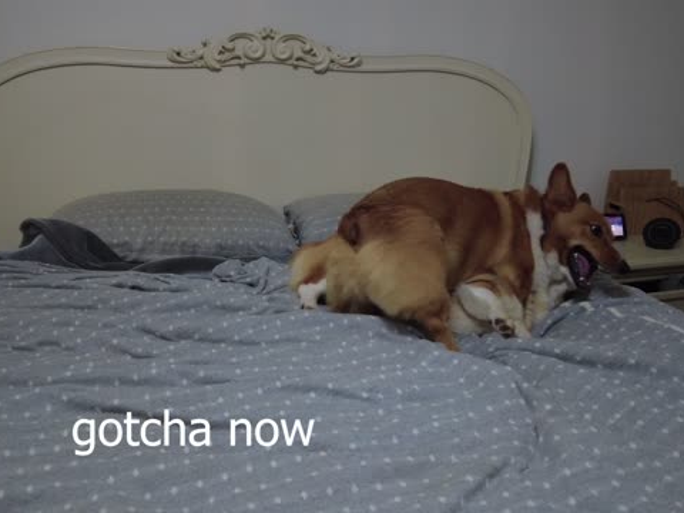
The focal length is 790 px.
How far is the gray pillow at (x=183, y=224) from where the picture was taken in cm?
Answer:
196 cm.
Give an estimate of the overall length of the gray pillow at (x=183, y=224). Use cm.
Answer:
59 cm.
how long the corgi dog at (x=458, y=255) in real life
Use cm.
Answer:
70 cm.
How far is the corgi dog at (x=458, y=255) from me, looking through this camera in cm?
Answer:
172 cm.
